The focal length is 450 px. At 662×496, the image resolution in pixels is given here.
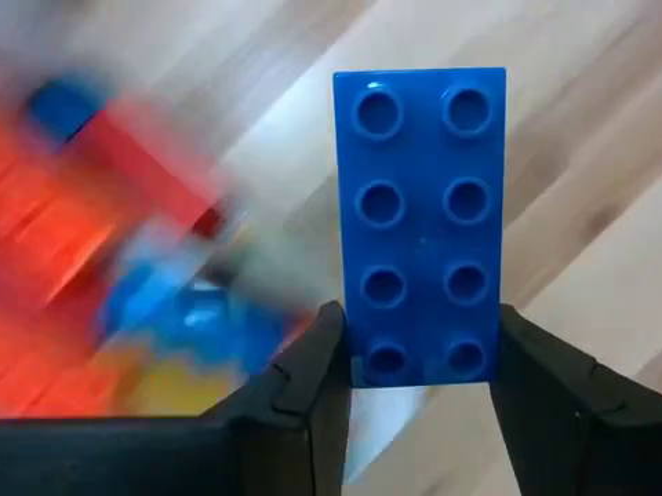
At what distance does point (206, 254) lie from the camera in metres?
0.179

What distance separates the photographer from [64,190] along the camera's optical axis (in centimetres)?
16.3

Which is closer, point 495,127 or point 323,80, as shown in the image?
point 495,127

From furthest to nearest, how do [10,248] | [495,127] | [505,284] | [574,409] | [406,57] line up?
[505,284] > [406,57] > [10,248] > [495,127] > [574,409]

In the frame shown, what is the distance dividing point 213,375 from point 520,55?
211 millimetres

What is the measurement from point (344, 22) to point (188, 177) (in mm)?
109

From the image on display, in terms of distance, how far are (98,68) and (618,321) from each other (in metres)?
0.309

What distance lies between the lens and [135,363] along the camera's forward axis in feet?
0.561

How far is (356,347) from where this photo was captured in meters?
0.093

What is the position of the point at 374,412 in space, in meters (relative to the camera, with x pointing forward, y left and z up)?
(0.255, -0.025, -0.095)

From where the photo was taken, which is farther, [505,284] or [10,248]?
[505,284]

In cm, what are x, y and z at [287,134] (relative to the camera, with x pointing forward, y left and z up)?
(22.4, 2.1, 5.6)

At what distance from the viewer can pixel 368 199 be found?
8.7 cm

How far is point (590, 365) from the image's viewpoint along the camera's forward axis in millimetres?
69

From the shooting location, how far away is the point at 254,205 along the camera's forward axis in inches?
9.06

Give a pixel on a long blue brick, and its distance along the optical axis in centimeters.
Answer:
(419, 207), 8.5 centimeters

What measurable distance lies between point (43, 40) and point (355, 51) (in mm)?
140

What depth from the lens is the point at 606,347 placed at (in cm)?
25.5
